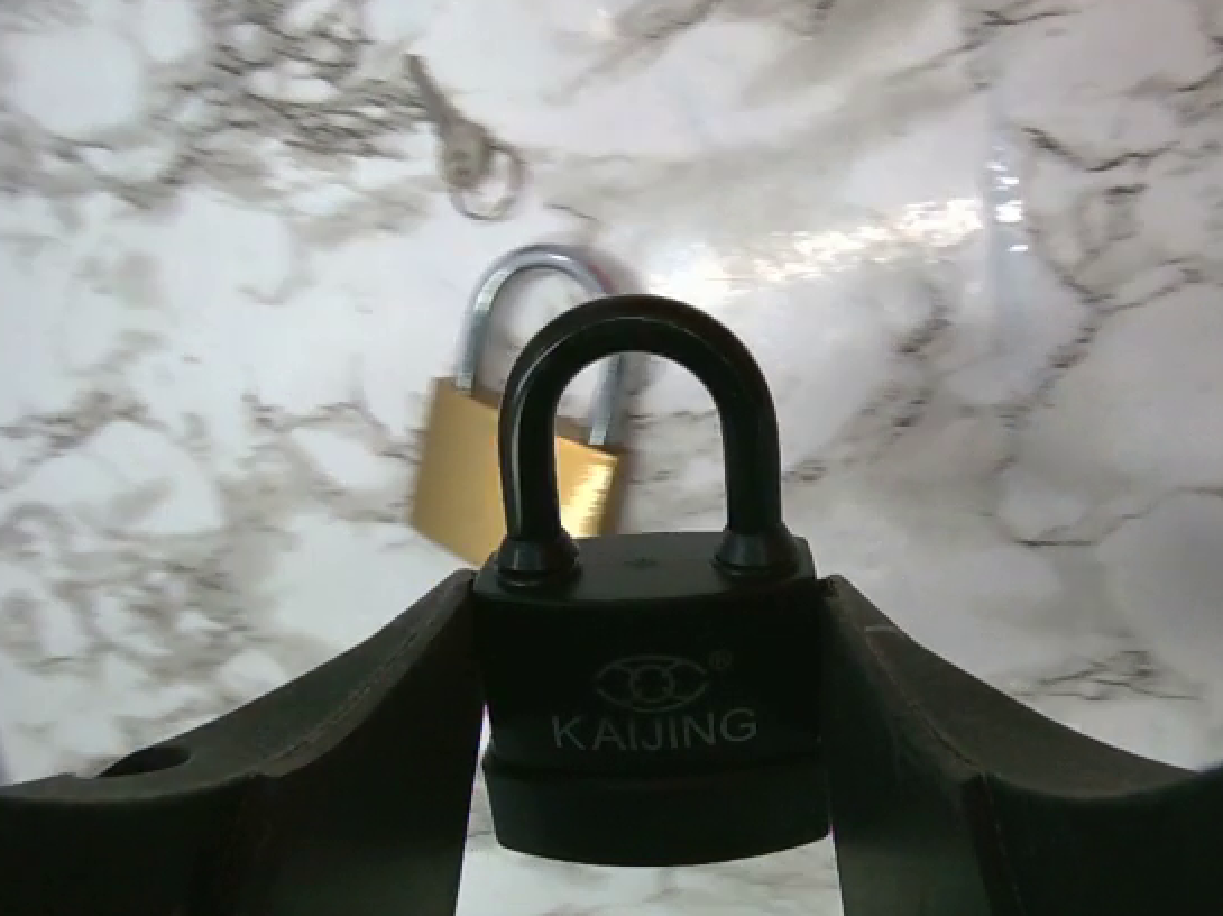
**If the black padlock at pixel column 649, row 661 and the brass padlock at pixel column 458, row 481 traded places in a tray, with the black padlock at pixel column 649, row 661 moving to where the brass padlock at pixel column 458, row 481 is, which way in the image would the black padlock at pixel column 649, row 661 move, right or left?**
left

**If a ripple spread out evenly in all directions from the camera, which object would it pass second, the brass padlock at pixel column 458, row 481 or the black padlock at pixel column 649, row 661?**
the brass padlock

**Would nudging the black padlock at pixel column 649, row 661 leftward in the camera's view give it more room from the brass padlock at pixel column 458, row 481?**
no

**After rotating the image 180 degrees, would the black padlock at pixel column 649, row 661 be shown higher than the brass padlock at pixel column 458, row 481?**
yes

